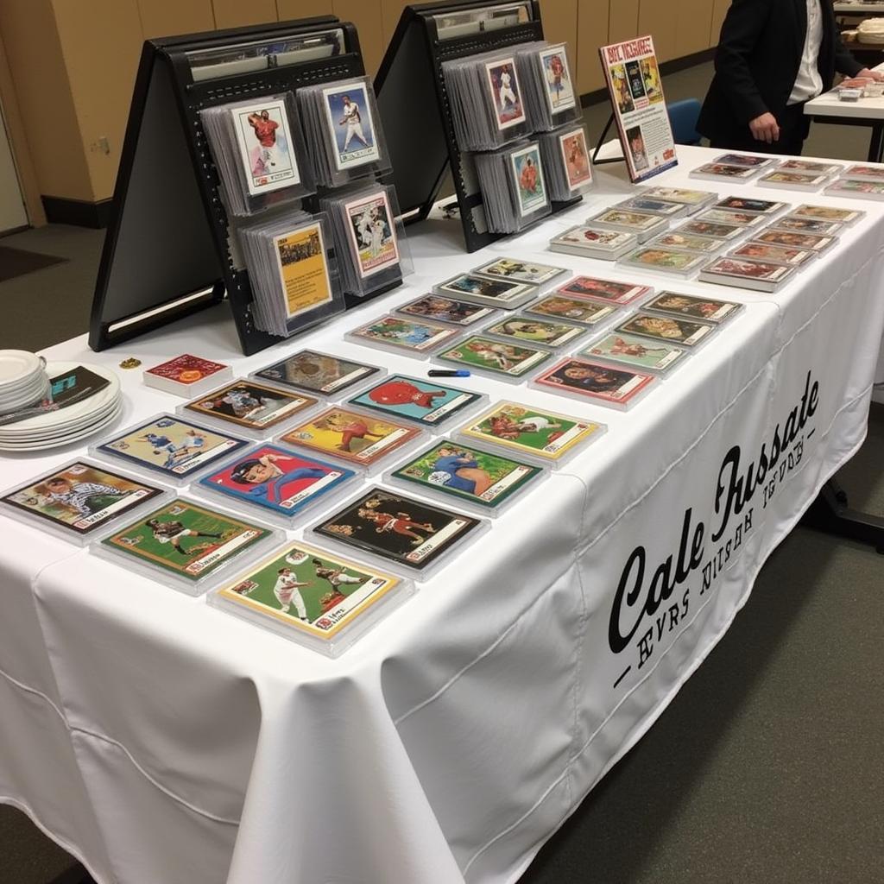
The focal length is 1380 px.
**Question:** how wide the black display easel near x=185, y=178 is?
[a] 1.6 m [b] 0.3 m [c] 0.5 m [d] 0.9 m
**Answer:** b

**Question:** Which of the two, the stack of trading cards near x=596, y=382 or the graded trading card near x=309, y=590, is further from the camera?
[a] the stack of trading cards [b] the graded trading card
**Answer:** a

